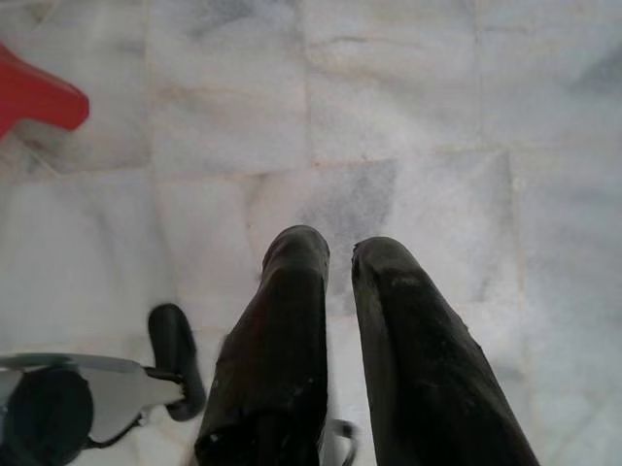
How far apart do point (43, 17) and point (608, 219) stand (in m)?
1.03

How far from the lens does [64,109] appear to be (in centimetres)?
64.6

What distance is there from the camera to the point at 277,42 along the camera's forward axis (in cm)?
66.4

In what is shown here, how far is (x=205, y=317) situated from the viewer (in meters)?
0.68

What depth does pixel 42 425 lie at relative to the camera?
324 millimetres

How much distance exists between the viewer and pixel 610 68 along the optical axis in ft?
2.07

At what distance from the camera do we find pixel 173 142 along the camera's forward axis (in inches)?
26.62

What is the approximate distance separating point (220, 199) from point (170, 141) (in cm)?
13.5

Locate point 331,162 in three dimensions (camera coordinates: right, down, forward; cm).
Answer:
(3.6, -11.5, 65.9)

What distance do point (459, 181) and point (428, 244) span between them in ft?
0.38

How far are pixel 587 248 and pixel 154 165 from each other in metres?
0.74

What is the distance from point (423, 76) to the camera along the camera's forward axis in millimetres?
652

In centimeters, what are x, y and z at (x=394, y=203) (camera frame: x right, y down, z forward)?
(14.0, -4.6, 65.4)

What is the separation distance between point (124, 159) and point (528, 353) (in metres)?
0.76

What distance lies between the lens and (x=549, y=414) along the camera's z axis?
64.4cm

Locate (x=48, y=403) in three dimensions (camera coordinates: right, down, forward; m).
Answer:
(-0.222, 0.146, 0.332)

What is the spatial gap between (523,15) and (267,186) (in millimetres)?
508

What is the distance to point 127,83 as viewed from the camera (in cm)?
68.3
